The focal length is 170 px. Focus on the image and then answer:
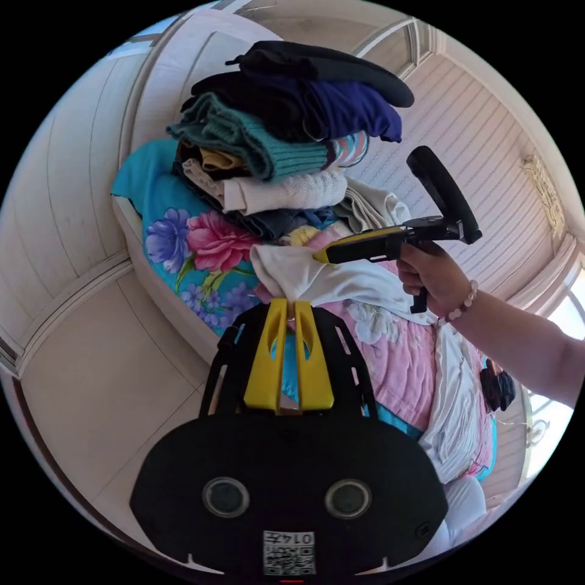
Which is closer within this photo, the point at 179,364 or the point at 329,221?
the point at 329,221

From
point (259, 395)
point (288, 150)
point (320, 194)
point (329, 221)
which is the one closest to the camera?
point (259, 395)

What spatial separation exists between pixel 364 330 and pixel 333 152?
1.031ft

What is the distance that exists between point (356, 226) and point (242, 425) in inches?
24.02

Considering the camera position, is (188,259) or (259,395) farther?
(188,259)

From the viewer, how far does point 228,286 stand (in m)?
0.26

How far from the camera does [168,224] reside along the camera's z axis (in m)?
0.25

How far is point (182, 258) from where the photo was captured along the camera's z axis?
0.26 m

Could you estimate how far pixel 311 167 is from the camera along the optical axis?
22.0cm

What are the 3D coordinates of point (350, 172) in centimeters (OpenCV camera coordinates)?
(68.7, -159.6, 178.1)

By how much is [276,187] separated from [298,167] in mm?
53

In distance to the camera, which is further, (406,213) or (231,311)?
(406,213)

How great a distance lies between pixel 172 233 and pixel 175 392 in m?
0.68

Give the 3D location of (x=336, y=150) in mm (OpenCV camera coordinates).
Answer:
(69, -251, 223)

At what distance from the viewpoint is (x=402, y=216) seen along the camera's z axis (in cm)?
54.9

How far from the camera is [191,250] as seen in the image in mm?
256

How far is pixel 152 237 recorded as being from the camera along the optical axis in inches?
9.34

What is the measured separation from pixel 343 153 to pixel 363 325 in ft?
1.06

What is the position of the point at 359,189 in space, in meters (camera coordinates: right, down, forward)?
(0.237, -0.401, 0.540)

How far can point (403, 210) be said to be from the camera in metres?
0.52

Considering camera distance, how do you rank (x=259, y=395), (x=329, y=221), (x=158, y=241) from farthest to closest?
1. (x=329, y=221)
2. (x=158, y=241)
3. (x=259, y=395)

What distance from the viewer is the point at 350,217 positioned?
0.55 meters

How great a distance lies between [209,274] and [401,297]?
1.478 ft
